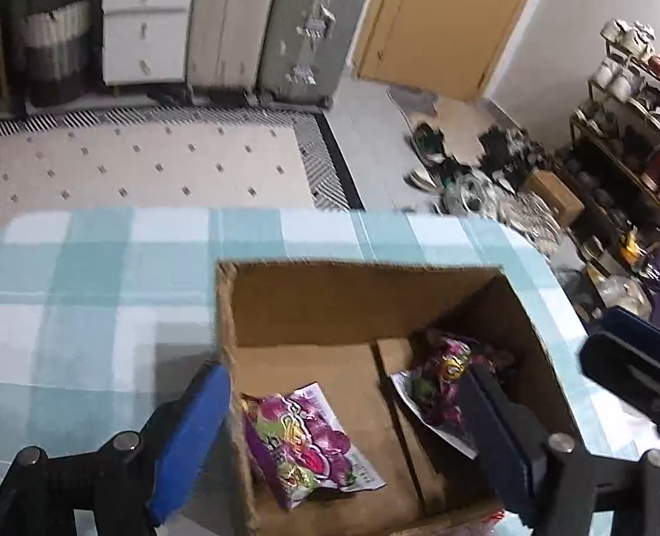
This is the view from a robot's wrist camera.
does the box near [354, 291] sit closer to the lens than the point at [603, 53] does yes
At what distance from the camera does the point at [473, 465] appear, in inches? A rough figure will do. 10 inches
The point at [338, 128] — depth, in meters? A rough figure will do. 1.46 meters
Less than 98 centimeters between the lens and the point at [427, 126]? no
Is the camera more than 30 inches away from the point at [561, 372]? no
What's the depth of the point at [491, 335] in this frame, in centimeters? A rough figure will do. 26 centimeters
